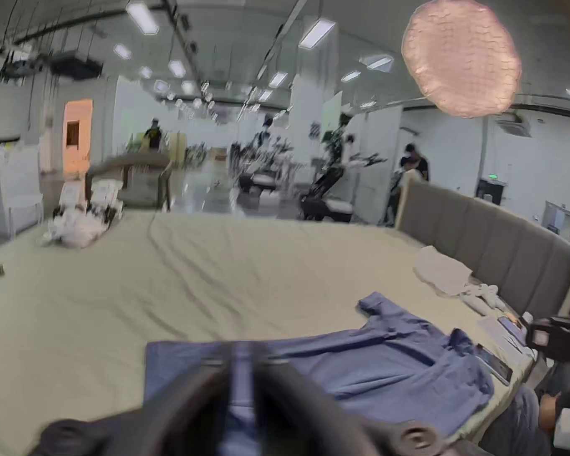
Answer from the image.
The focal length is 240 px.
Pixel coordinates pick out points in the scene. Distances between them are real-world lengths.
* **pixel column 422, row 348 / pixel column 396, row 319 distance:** 10.9 cm
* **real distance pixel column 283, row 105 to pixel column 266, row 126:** 423.2 cm
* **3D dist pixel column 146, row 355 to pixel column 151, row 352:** 1.0 cm
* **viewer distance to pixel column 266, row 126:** 415.7 cm
